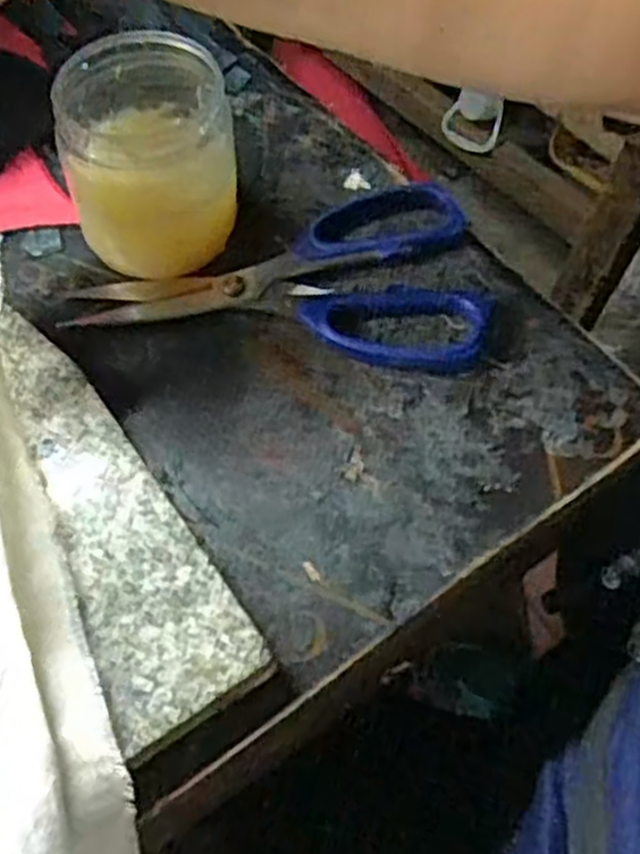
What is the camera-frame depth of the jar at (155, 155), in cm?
37.4
